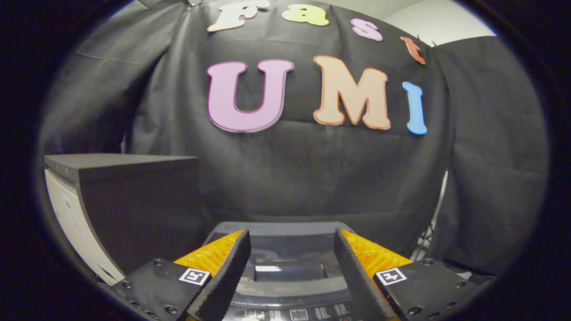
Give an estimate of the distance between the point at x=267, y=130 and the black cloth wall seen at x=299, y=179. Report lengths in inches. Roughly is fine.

8 inches

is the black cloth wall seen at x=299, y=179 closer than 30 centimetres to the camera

no

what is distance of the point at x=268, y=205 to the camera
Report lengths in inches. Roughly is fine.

23 inches

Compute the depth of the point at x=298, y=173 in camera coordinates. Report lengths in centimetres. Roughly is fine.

57 centimetres

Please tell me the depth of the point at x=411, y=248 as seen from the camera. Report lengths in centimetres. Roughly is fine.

67 centimetres

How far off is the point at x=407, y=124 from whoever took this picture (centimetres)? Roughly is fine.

60 centimetres

